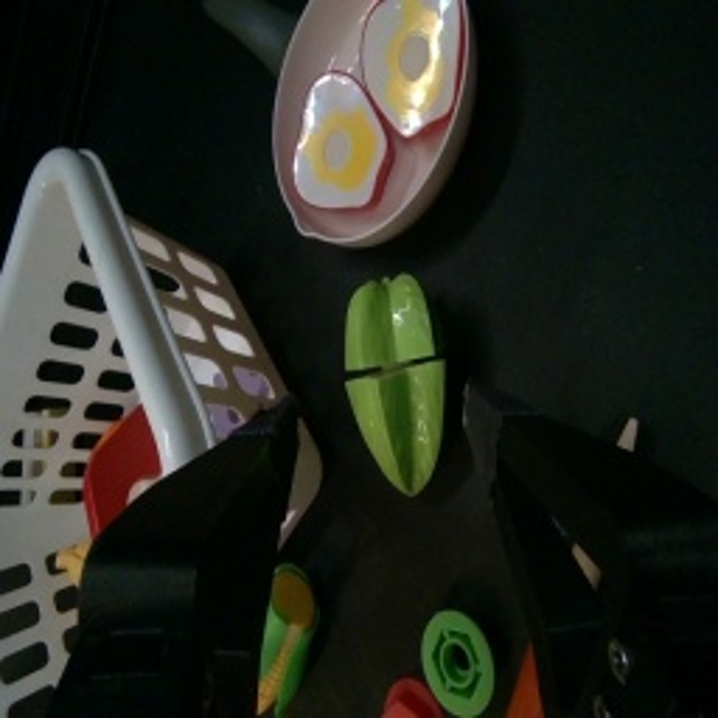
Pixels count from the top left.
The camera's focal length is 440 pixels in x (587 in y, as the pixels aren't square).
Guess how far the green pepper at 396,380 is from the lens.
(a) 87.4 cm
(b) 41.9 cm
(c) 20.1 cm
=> c
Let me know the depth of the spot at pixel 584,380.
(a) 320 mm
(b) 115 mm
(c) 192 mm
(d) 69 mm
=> c
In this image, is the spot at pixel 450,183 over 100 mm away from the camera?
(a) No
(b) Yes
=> b
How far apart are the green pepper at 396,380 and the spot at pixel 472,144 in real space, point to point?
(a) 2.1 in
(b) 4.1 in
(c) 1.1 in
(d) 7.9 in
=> b
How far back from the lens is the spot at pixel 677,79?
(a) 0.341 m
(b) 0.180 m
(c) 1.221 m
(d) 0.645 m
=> b
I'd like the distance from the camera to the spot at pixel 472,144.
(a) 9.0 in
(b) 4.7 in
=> a
